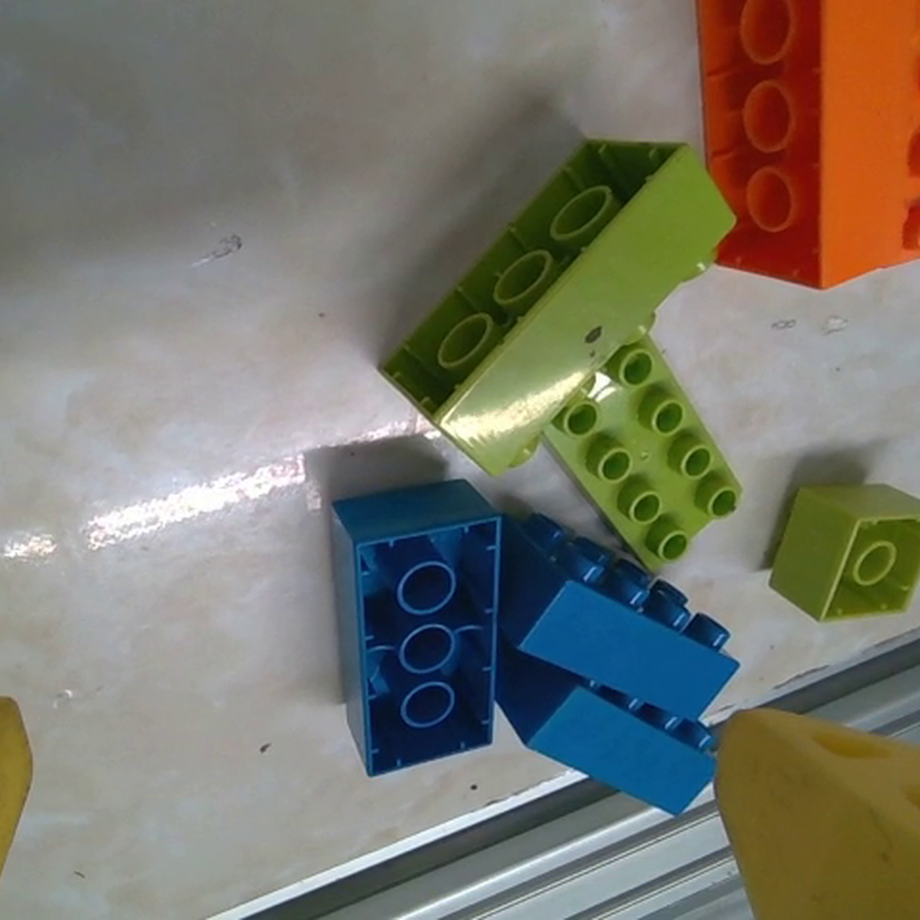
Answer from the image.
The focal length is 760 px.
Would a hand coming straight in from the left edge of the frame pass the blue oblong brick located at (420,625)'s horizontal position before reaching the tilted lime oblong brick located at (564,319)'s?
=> yes
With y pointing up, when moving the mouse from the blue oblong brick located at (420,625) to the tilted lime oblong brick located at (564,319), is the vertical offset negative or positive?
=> positive
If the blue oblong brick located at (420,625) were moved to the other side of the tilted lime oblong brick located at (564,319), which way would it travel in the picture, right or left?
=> right
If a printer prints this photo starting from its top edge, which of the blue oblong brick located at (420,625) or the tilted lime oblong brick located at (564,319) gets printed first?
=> the tilted lime oblong brick
